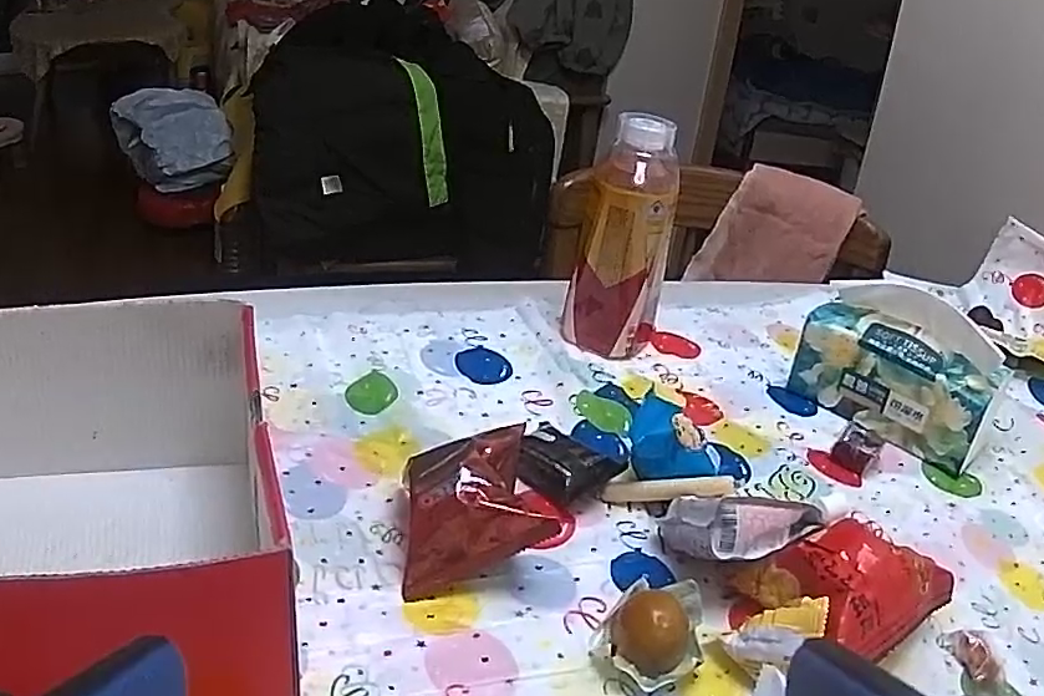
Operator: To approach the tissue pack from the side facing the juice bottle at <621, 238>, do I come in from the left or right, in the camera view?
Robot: left
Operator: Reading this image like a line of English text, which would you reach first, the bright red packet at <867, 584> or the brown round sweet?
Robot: the brown round sweet
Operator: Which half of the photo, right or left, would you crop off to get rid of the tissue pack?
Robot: right
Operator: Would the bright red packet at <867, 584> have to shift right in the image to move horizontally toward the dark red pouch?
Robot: no
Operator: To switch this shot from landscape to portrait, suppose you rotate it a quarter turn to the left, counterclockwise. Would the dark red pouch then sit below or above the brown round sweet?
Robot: below
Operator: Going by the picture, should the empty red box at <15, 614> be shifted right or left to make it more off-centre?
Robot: left
